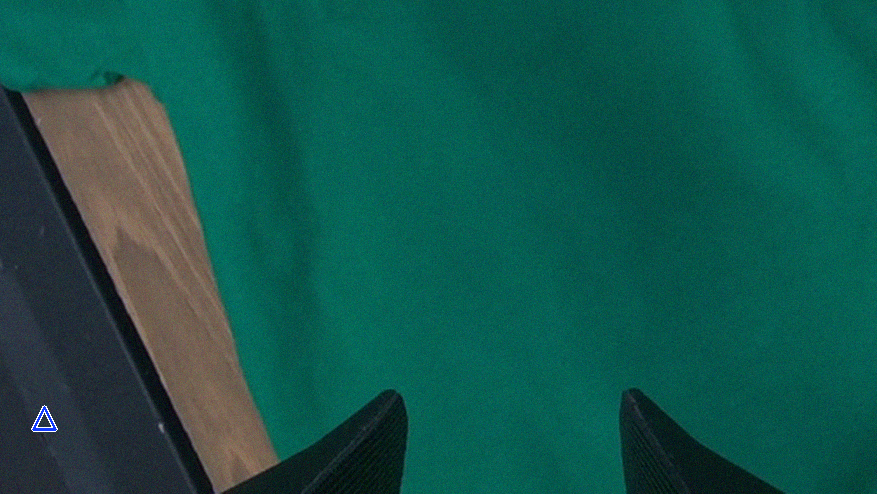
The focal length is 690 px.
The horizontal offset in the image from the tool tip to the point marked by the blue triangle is 21.9 cm to the left.
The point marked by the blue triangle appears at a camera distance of 31.0 cm.
